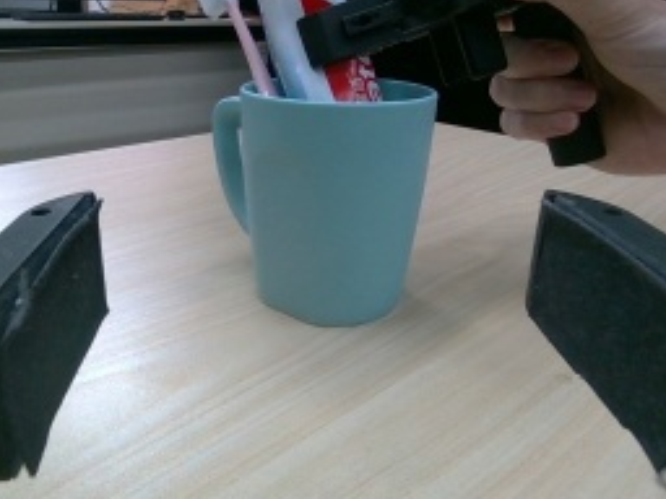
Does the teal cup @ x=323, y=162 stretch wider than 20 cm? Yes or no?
no
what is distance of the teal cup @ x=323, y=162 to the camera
22.1 cm
